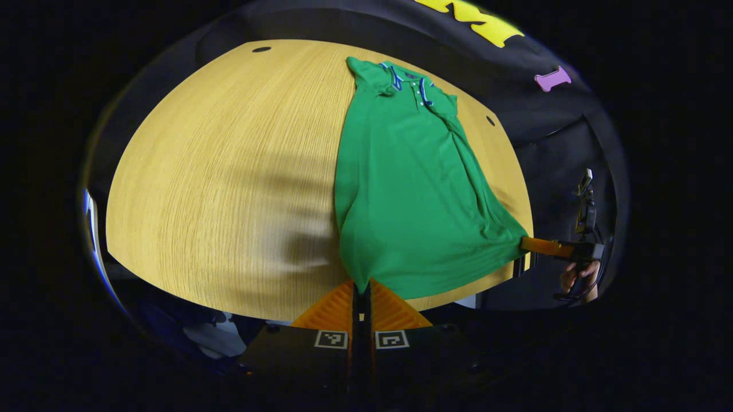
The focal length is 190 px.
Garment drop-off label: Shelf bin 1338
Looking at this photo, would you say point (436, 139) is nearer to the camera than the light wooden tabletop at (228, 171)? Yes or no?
No.

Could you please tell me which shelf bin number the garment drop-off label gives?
Shelf bin 1338

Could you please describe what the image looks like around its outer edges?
Black, with a curved fisheye border.

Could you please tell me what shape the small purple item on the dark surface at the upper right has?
It is shaped roughly like a bone or spool, with wider ends and a narrower middle.

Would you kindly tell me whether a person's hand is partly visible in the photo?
Yes, at the right side.

